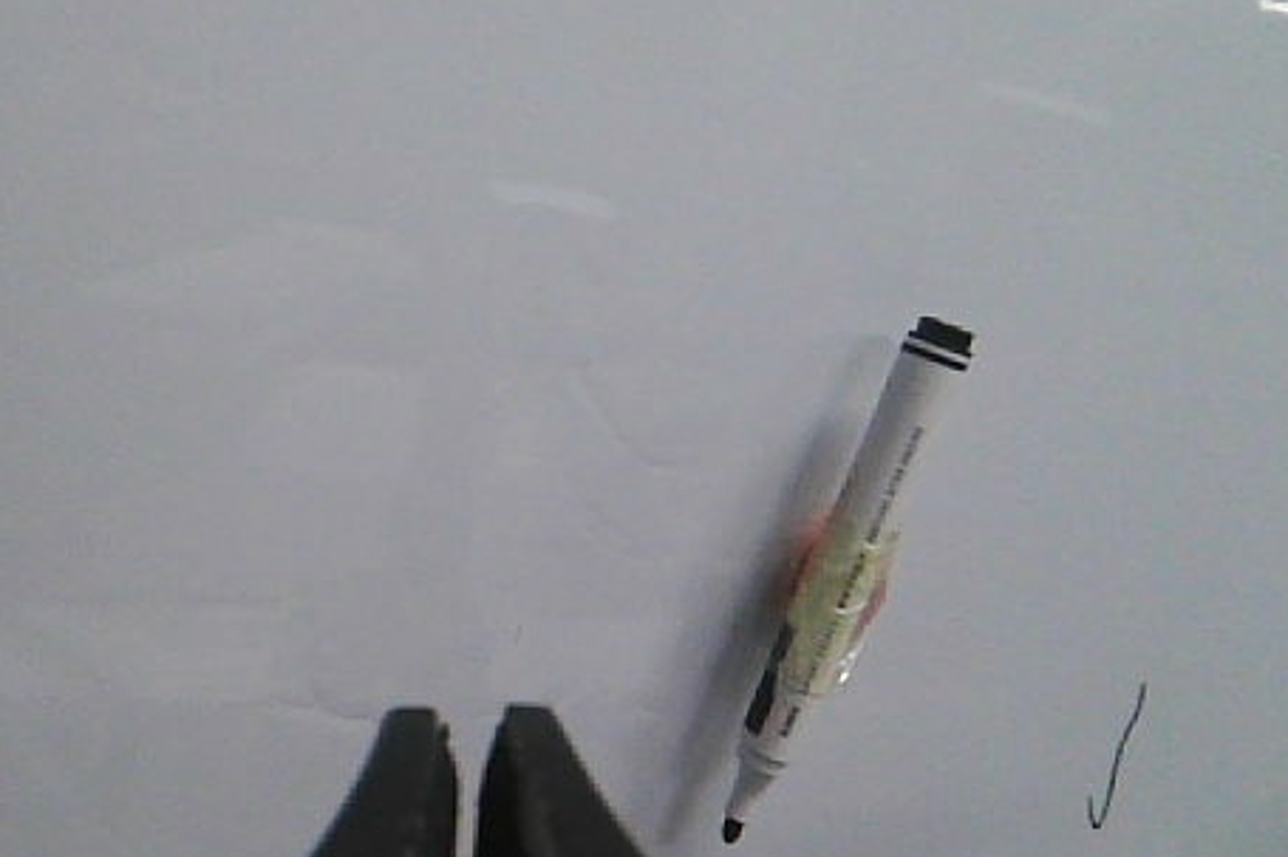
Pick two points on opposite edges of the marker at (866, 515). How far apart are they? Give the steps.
True size ≈ 12.1 cm
Endpoints: (769, 781), (939, 319)
Size in the image = √((939 - 769)² + (781 - 319)²) = 492 px
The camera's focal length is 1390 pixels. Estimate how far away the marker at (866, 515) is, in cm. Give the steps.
Distance = focal length × true size / size in the image = 1390 × 12.1 / 492 = 34.2 cm
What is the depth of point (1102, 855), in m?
0.41
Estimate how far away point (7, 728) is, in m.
0.28
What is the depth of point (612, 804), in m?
0.34
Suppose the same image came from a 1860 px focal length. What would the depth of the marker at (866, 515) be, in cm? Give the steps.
Distance = focal length × true size / size in the image = 1860 × 12.1 / 492 = 45.7 cm
